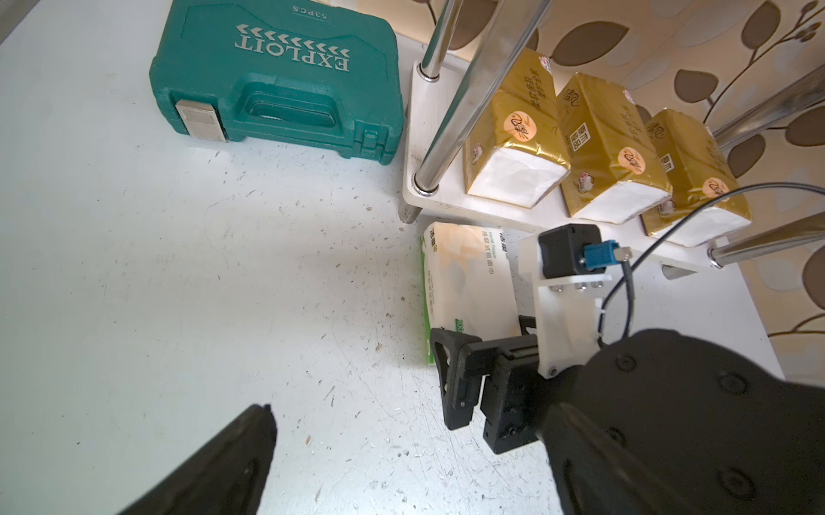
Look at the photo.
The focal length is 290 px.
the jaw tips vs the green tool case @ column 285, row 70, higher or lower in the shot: Lower
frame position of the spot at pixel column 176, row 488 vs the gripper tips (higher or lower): Lower
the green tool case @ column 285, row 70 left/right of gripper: Left
